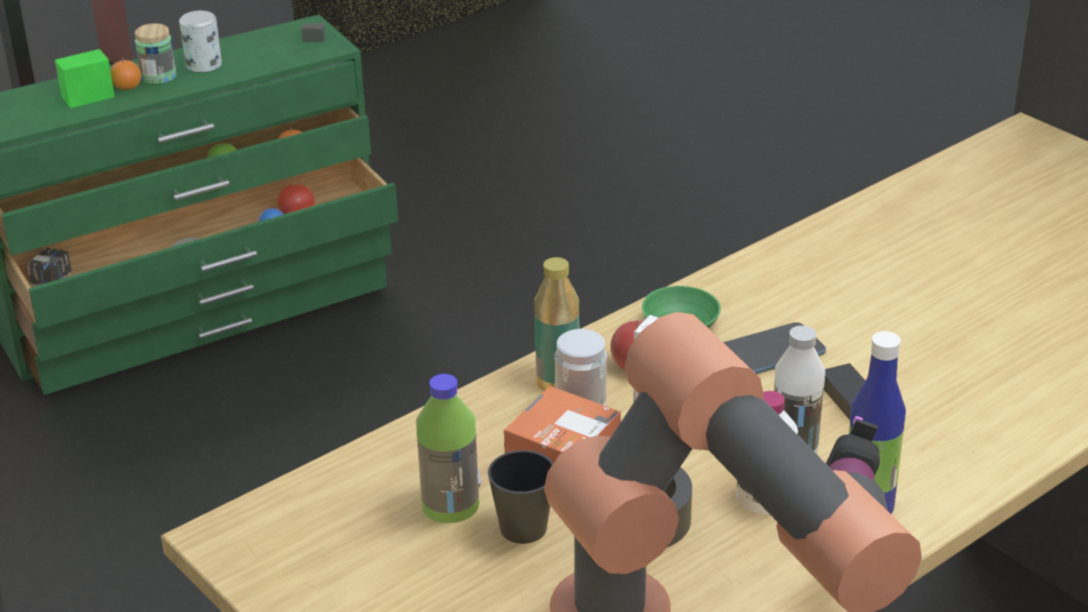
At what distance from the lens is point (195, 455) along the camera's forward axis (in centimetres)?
353.4

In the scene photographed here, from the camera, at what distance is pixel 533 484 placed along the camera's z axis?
2.032 m

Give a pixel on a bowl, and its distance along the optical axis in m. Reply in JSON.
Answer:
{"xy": [682, 303], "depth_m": 2.386}

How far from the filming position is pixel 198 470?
349.4 cm

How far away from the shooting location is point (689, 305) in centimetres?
238.4

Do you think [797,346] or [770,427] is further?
[797,346]

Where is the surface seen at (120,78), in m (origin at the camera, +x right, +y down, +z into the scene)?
(-0.854, -0.458, 3.607)

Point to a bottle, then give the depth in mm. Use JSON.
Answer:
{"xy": [447, 454], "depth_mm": 1986}

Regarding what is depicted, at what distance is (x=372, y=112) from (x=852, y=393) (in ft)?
8.970

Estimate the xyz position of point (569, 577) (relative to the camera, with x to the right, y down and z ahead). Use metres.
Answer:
(0.027, 0.290, 1.913)

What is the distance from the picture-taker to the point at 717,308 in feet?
7.692

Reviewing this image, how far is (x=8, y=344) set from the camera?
377.8cm

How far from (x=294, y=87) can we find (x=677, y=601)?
206.5 cm

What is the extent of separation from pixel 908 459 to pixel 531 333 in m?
1.804

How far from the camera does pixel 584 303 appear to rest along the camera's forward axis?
3.961 metres

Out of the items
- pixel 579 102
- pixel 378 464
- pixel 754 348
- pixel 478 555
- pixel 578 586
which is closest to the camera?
pixel 578 586

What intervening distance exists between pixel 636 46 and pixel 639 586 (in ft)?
11.023

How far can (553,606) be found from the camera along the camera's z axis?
1.876 meters
